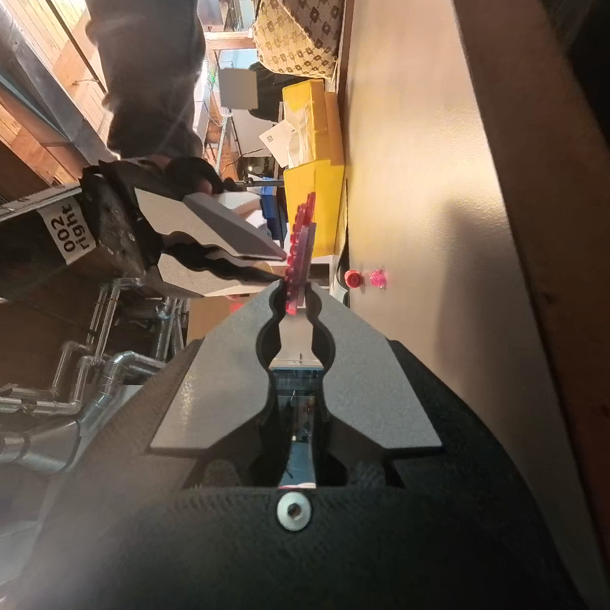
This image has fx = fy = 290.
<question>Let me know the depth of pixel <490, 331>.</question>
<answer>It's roughly 0.081 m from the lens.</answer>
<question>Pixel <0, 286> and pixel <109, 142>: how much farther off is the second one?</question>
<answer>Just about 0.096 m.</answer>
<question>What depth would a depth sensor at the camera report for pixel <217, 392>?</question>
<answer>Roughly 0.076 m.</answer>
